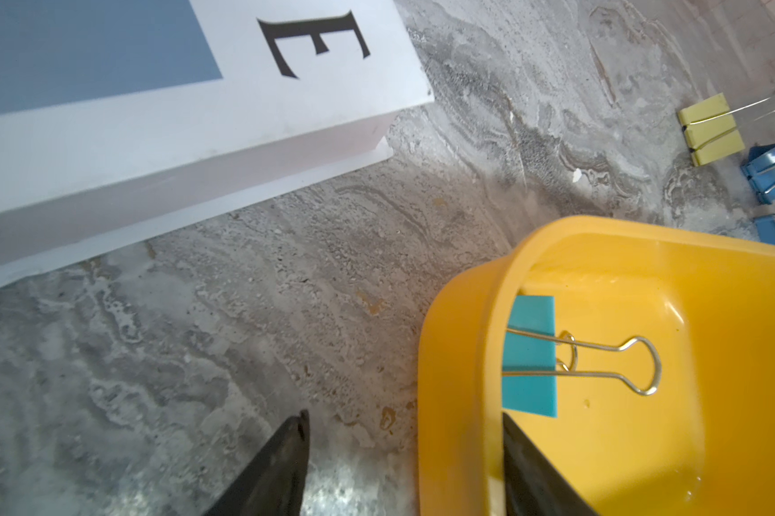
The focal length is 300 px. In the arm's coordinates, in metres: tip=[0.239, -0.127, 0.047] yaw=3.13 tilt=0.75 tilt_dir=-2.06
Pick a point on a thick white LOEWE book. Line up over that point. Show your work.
Thick white LOEWE book: pixel (171, 100)
Going straight down, the gripper lands at: (367, 394)
Error right in the image: about -0.067 m
Error up in the image: about 0.081 m
Image right, in the arm's axes = (cos(yaw), sin(yaw)) = (cos(3.13), sin(3.13)) = (-1.000, 0.012)
Image up, in the arm's axes = (-sin(yaw), cos(yaw)) = (-0.012, -1.000)
Move = error right * image right + error up * image up = -0.067 * (-1.000, 0.012) + 0.081 * (-0.012, -1.000) = (0.066, -0.082) m
Goal = tip + move = (0.239, -0.127) + (0.066, -0.082) = (0.305, -0.209) m
Length of the move = sqrt(0.066^2 + (-0.082)^2) = 0.105 m
Lined up before the move (within 0.02 m)? 0.105 >= 0.02, so no
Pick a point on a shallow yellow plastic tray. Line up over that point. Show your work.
Shallow yellow plastic tray: pixel (721, 446)
Going straight down, the gripper lands at: (367, 394)
Error right in the image: about 0.235 m
Error up in the image: about -0.049 m
Image right, in the arm's axes = (cos(yaw), sin(yaw)) = (cos(3.13), sin(3.13)) = (-1.000, 0.012)
Image up, in the arm's axes = (-sin(yaw), cos(yaw)) = (-0.012, -1.000)
Move = error right * image right + error up * image up = 0.235 * (-1.000, 0.012) + (-0.049) * (-0.012, -1.000) = (-0.234, 0.052) m
Goal = tip + move = (0.239, -0.127) + (-0.234, 0.052) = (0.005, -0.075) m
Length of the move = sqrt((-0.234)^2 + 0.052^2) = 0.240 m
Lined up before the move (within 0.02 m)? 0.240 >= 0.02, so no
